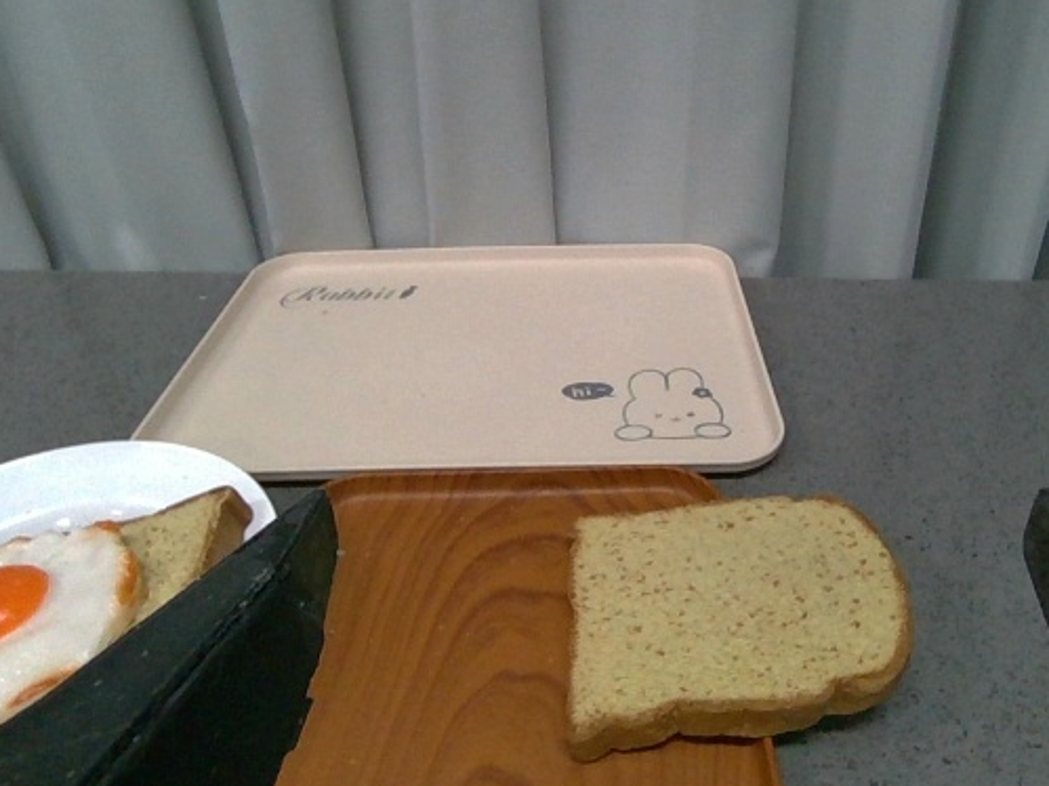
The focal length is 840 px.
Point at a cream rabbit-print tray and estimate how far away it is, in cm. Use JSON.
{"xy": [469, 343], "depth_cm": 57.6}
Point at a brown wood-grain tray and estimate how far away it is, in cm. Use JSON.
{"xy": [448, 650], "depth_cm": 36.5}
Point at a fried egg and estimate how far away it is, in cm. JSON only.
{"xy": [9, 610], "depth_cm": 32.6}
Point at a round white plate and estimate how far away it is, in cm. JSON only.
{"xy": [49, 486], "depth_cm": 42.9}
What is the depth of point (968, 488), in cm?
45.2
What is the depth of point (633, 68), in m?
0.591
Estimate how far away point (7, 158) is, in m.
0.652
